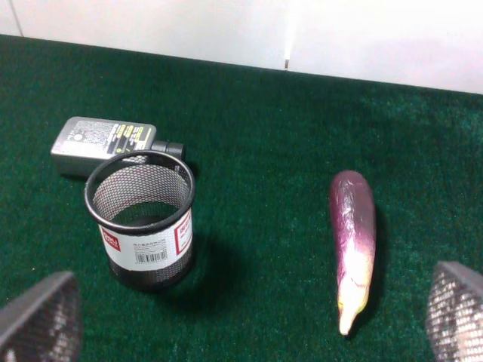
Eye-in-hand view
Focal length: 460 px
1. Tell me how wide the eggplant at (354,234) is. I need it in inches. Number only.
1.4
